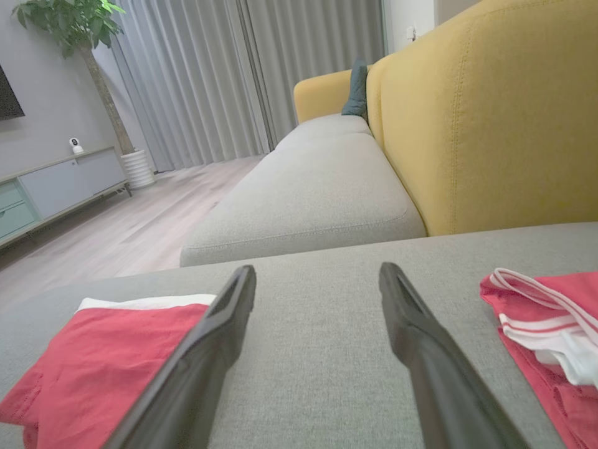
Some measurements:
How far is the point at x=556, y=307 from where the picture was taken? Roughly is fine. 23 centimeters
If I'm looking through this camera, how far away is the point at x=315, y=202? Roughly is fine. 72 centimeters
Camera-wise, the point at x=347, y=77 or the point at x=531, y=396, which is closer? the point at x=531, y=396
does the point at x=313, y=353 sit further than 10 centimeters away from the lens yep
